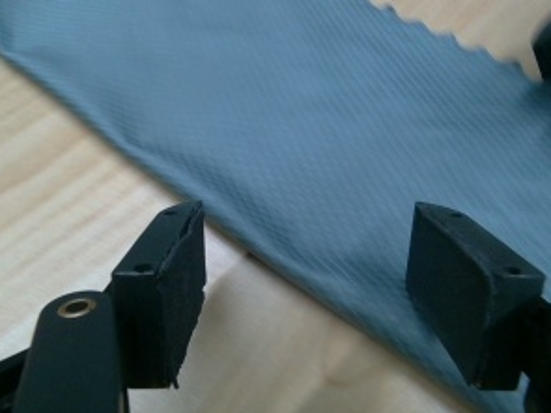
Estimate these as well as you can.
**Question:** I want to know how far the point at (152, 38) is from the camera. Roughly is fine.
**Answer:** roughly 6 inches

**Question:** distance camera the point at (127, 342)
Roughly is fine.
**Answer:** roughly 3 inches

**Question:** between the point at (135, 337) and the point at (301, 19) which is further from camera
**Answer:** the point at (301, 19)

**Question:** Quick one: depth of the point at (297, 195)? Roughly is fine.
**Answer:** roughly 5 inches

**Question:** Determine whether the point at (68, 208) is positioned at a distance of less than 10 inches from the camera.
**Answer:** yep

